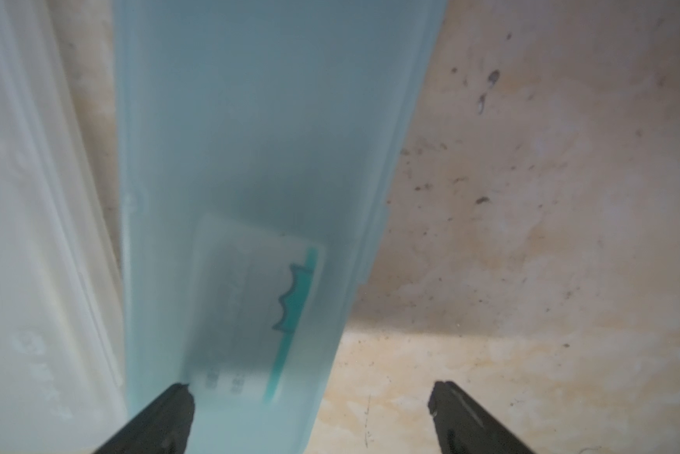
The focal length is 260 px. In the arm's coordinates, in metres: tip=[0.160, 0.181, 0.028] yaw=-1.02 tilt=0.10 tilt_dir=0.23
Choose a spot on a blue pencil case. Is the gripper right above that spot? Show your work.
Blue pencil case: at (247, 149)
Where the gripper would land: (314, 347)
Offset right in the image ≈ -0.022 m
Offset up in the image ≈ 0.075 m
Image right, in the arm's axes = (cos(yaw), sin(yaw)) = (cos(-1.02), sin(-1.02)) = (0.523, -0.852)
Image up, in the arm's axes = (-sin(yaw), cos(yaw)) = (0.852, 0.523)
Move = offset right · image right + offset up · image up = -0.022 · (0.523, -0.852) + 0.075 · (0.852, 0.523) = (0.052, 0.058) m
New position = tip + move = (0.160, 0.181) + (0.052, 0.058) = (0.212, 0.239) m
Distance to move = √(0.052² + 0.058²) = 0.078 m
Lined up (within 0.02 m)? 0.078 ≥ 0.02, so no
